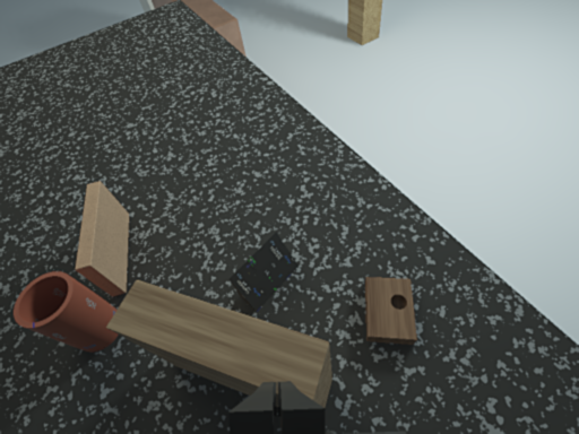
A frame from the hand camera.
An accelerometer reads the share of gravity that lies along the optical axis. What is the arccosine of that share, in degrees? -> 36
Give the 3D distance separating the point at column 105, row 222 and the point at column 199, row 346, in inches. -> 10
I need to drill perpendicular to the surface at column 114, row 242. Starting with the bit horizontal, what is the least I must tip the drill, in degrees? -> 0
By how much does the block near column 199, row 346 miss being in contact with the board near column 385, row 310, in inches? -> 2
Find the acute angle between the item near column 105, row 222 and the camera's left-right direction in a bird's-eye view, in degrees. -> 75
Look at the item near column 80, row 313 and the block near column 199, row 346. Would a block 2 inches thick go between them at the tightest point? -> yes
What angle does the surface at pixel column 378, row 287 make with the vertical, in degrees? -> 90
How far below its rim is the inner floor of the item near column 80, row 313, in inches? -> 3
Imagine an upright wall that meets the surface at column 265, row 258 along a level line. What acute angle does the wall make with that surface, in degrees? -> 29
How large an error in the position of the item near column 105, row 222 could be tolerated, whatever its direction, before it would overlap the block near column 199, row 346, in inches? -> 4
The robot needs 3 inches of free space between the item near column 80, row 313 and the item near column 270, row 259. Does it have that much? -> yes
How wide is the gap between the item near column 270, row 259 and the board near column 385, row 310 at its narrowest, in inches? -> 3
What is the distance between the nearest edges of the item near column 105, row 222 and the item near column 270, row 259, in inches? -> 6
